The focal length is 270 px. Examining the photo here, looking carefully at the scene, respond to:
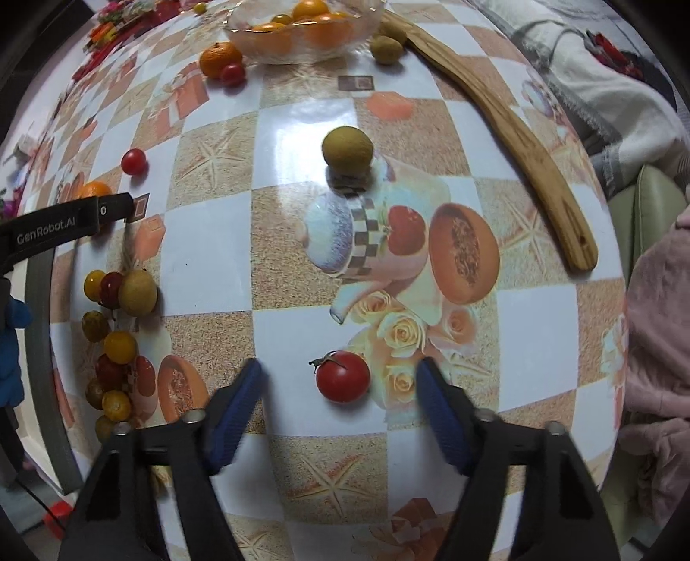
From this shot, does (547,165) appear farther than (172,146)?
No

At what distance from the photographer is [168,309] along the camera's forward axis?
0.132m

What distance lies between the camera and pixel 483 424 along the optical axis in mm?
67

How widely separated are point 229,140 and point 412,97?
4.88 inches

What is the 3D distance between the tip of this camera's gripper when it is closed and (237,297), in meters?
0.063

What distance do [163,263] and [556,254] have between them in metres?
0.238

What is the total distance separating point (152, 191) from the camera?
141mm

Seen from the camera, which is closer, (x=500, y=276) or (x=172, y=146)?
(x=500, y=276)

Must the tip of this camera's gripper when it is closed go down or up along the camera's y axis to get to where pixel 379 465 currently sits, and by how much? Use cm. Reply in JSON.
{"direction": "down", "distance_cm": 5.3}

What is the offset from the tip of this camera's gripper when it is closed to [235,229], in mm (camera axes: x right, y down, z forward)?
(-57, -72, 4)

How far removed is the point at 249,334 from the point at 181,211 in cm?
8.9

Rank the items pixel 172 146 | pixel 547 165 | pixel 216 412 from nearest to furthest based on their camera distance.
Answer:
pixel 216 412 < pixel 547 165 < pixel 172 146

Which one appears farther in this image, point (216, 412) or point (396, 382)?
point (396, 382)

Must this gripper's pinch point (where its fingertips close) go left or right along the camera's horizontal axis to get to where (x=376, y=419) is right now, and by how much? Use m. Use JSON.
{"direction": "right", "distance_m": 0.018}

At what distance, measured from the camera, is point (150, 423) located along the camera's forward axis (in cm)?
12.7

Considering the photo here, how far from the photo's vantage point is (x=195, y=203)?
13.7 cm

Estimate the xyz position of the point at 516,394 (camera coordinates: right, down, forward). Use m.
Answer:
(0.098, 0.055, 0.115)

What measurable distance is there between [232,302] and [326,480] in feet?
0.356

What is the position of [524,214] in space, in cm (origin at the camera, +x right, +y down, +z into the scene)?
(11.0, -4.7, 12.3)

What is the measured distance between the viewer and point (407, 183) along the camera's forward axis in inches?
5.11

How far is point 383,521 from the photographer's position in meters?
0.113

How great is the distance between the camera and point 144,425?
127 millimetres

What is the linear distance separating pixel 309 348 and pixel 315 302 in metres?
0.022

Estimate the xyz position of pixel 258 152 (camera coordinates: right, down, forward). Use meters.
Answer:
(-0.048, -0.085, 0.137)

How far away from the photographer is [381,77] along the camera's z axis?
13.9 centimetres

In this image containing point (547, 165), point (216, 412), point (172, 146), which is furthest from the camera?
point (172, 146)

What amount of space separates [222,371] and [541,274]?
0.185 metres
